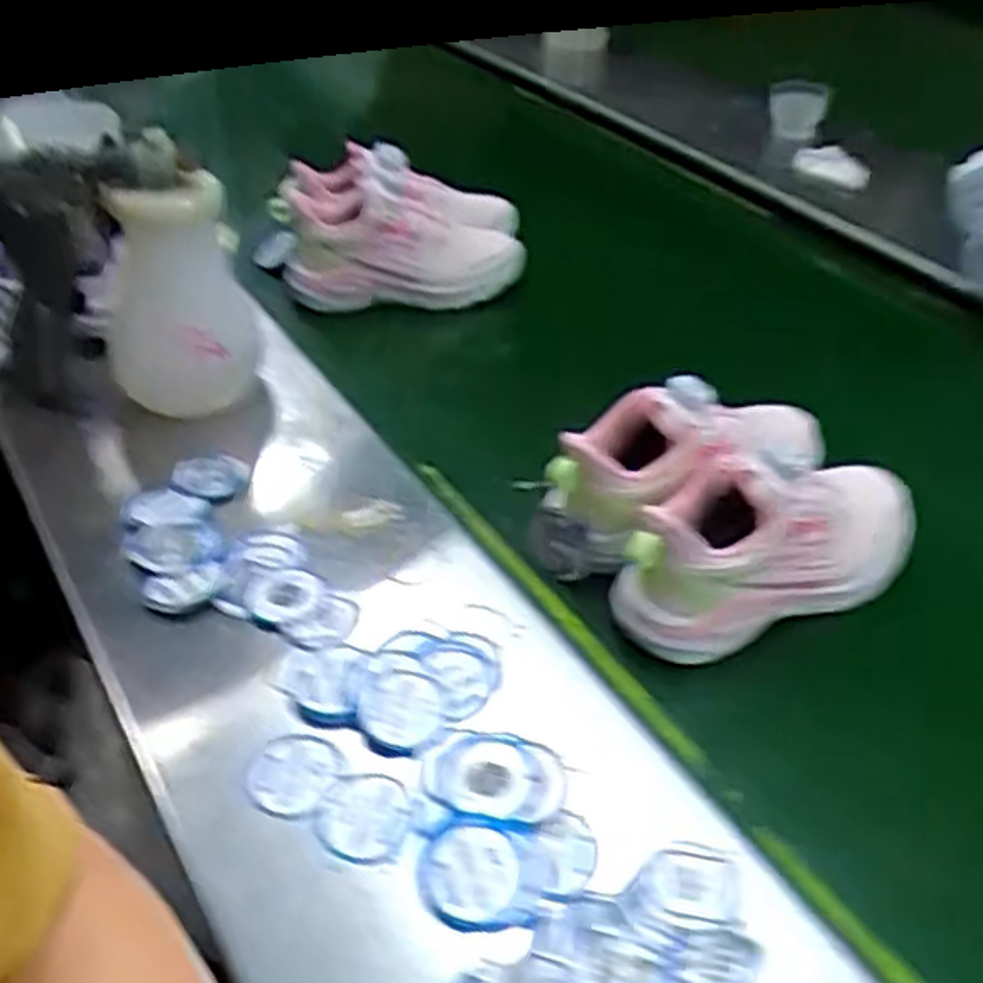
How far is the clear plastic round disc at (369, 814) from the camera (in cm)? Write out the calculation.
Edge pixels: (316, 819), (411, 819)
True span ≈ 4.7 cm
Span in pixels = 411 - 316 = 95 px
Focal length ≈ 1020 px
Distance = focal length × true span / span in pixels = 1020 × 4.7 / 95 = 50.5 cm
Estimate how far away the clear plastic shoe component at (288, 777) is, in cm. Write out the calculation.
Edge pixels: (246, 772), (341, 772)
True span ≈ 4.9 cm
Span in pixels = 341 - 246 = 95 px
Distance = focal length × true span / span in pixels = 1020 × 4.9 / 95 = 52.6 cm
